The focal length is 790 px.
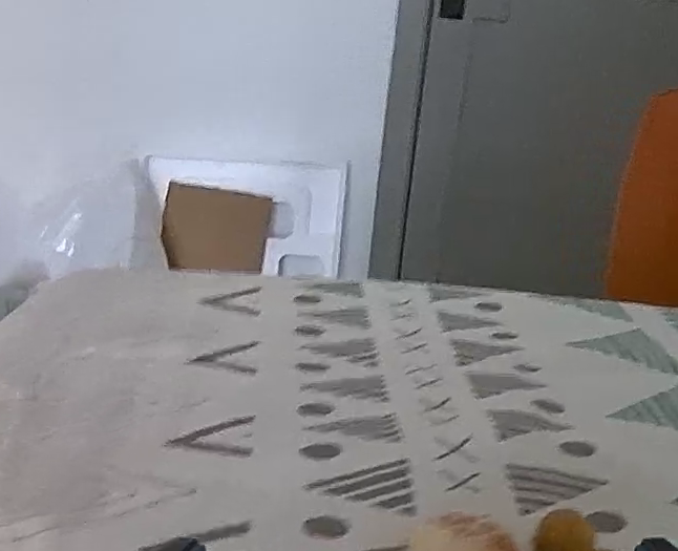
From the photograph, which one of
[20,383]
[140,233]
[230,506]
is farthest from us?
[140,233]

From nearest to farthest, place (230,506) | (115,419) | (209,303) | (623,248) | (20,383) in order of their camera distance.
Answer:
1. (230,506)
2. (115,419)
3. (20,383)
4. (209,303)
5. (623,248)

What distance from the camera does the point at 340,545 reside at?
0.991ft

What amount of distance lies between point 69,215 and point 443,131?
2.736 feet

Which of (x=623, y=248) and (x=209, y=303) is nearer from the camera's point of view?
(x=209, y=303)

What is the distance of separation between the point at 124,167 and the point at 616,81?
1.108m

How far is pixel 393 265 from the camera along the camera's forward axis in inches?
72.32

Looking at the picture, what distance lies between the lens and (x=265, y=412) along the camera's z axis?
1.290 ft

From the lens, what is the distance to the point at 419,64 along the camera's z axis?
167.5cm

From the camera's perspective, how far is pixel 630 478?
355mm

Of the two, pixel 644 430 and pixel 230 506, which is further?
pixel 644 430

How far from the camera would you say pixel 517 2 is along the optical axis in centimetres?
162.5

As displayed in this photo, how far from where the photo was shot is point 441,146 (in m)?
1.740

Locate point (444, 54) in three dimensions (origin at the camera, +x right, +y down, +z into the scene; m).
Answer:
(0.223, -0.491, 1.667)

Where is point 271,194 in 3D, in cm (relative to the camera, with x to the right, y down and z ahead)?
(-15.4, -18.3, 176.1)

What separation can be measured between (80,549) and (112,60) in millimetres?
1581

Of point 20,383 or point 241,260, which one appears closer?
point 20,383

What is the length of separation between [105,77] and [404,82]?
0.676m

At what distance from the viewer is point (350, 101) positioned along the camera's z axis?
1.724 meters

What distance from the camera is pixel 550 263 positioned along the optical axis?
72.08 inches

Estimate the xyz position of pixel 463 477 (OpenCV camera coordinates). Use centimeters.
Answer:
(5.7, 9.2, 34.8)

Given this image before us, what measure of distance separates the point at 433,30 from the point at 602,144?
0.471m

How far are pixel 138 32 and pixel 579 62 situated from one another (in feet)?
3.252
